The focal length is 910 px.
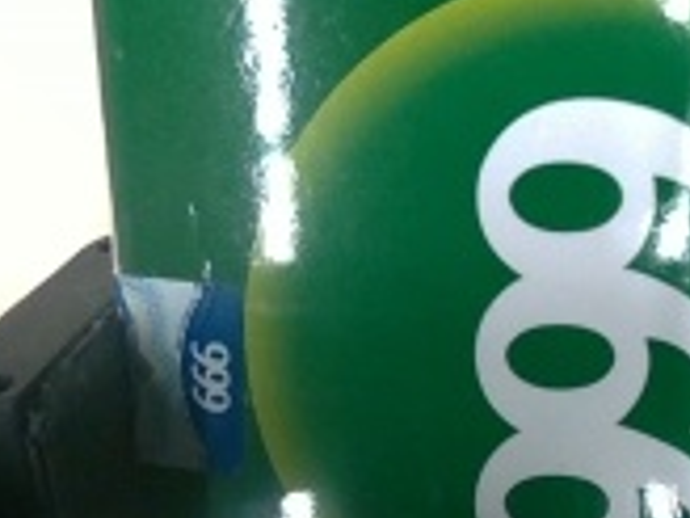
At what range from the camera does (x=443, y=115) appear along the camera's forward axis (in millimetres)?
76

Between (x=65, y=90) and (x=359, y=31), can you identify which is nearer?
(x=359, y=31)

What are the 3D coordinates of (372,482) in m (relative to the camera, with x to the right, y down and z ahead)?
(0.003, 0.020, 0.082)

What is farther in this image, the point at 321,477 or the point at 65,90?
the point at 65,90

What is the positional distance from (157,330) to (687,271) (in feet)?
0.15

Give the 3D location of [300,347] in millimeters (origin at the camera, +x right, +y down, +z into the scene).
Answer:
(-4, 8, 82)

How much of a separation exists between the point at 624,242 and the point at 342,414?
0.096 ft

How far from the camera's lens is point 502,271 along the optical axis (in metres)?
0.08

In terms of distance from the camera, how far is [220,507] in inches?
3.38

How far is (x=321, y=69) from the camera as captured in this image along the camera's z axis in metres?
0.08

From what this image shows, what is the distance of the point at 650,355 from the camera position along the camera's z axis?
0.08 metres

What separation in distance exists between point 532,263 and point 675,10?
0.02 m

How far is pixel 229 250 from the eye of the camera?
8.2cm

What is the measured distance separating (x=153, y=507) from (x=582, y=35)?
0.06 m

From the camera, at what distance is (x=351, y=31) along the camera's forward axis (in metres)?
0.08

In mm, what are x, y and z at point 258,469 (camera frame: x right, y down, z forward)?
(-7, 19, 84)

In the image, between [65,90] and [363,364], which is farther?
[65,90]

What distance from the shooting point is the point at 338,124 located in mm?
78

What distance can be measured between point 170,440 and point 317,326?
0.058 ft

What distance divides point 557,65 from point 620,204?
0.042 feet

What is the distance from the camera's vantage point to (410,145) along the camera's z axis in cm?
7.7
